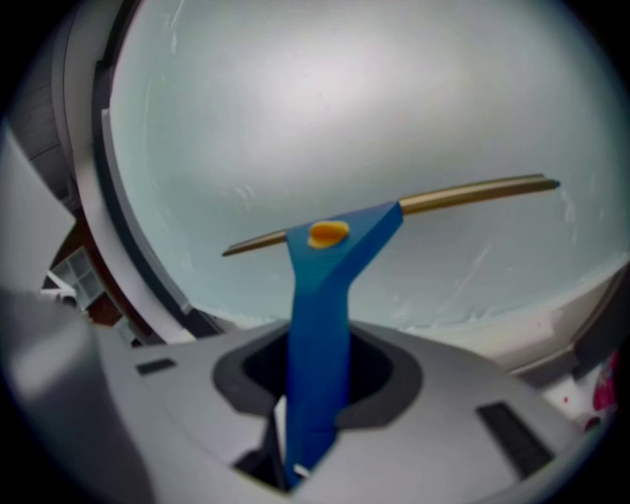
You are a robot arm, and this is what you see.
the spot at column 270, row 212 z distance from camera (centimetres): 14.6
Euclidean the spot at column 445, row 184–the spot at column 437, row 227 (centimetres): 3.3
lens-to-spot at column 445, row 184 distance (centimetres): 7.8
3D distance between the spot at column 313, row 109 and the spot at column 373, row 184 (centimetres): 7.2
depth to the spot at column 313, row 109 (centimetres): 8.2
the spot at column 444, row 277 distance to camera (centimetres): 11.3
Euclidean the spot at column 444, row 277–the spot at column 270, row 212 (centimetres): 18.2
camera range to the spot at column 437, row 227 (centimetres): 9.6
